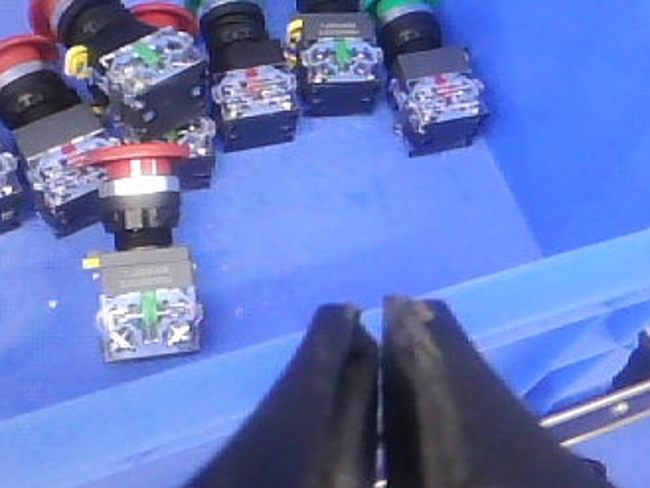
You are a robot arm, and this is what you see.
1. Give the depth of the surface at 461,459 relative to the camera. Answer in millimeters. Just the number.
83
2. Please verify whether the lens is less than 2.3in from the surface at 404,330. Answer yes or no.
no
